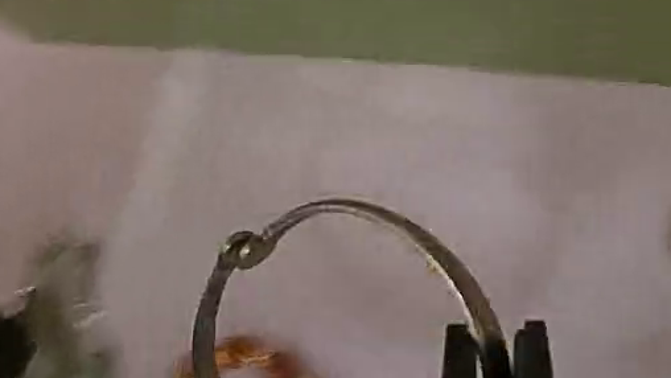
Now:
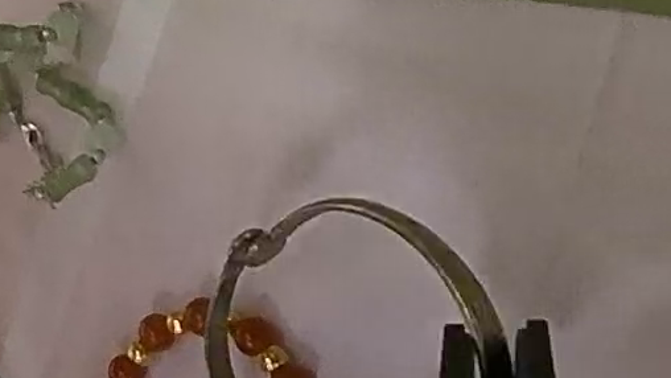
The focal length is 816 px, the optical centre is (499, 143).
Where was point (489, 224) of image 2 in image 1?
[477, 269]
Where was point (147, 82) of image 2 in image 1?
[183, 146]
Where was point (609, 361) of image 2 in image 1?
out of view
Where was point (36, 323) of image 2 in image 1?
[91, 360]
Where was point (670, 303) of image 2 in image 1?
[635, 337]
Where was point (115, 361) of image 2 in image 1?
out of view
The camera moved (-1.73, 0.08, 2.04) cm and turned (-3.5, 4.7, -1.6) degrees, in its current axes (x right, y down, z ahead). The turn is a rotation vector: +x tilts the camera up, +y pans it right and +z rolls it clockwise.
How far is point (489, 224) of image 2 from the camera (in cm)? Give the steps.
Same point in image 1: (477, 269)
Lens distortion: small
With the camera's turn undone = (477, 269) rotated by (3.5, -4.7, 1.6) degrees = (407, 217)
Parallax in x = 407 - 489 = -82 px
Pixels from centre = 407 - 499 = -92 px
Depth = (focal length * move right - pixels from centre * move ahead) / parallax = (816 * (-1.73) - (-92) * 2.04) / (-82) = (-1411.68 - (-187.68)) / (-82) = -1224 / (-82) = 14.9 cm
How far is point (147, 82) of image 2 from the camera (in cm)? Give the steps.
Same point in image 1: (183, 146)
Lens distortion: too large to triangulate
Depth by eye ~ 17.2 cm
